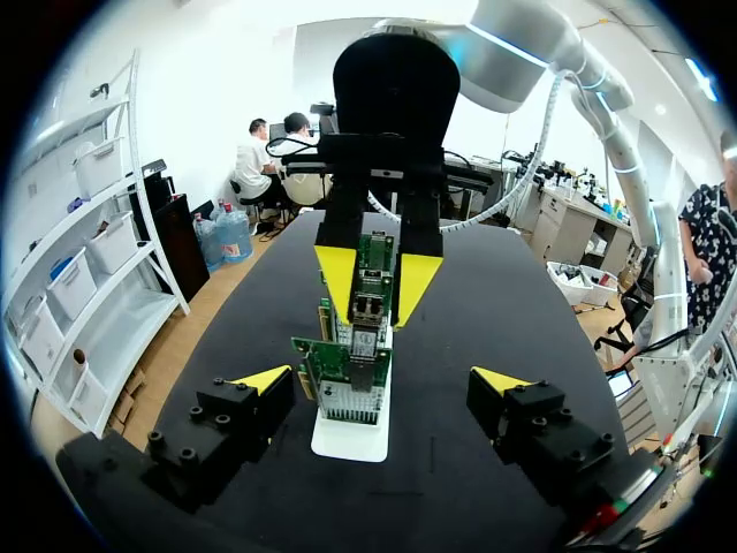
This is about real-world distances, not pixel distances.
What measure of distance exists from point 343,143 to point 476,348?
31.7 cm

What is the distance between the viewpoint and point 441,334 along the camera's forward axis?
1.151 ft

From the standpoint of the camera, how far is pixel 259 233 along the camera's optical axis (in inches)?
88.56

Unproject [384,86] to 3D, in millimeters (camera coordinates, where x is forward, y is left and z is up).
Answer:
(98, -2, 104)

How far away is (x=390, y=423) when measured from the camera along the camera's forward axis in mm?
240

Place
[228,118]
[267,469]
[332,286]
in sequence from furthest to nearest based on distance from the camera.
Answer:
1. [228,118]
2. [267,469]
3. [332,286]

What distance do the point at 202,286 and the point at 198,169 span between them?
3.777 ft

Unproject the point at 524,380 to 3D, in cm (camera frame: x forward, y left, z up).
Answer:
(28.0, -20.6, -14.1)

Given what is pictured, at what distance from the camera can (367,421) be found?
0.663 feet

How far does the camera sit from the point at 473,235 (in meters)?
0.633

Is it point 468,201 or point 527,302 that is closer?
point 527,302

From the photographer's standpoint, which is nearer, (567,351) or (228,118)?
(567,351)

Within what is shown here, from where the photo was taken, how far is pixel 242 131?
2.059 m

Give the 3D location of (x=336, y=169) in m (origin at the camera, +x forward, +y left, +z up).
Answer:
(0.143, 0.028, 0.072)

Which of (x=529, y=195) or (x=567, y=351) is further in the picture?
(x=529, y=195)

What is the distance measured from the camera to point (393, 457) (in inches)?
8.13

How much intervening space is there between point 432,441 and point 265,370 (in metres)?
0.226

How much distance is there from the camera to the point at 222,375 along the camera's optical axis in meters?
0.263

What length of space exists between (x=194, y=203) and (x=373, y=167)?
243.1 centimetres

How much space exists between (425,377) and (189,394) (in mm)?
325

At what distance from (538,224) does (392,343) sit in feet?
6.908

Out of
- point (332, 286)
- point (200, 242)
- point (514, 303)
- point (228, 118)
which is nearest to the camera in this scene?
point (332, 286)

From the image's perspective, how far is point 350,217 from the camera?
133 millimetres
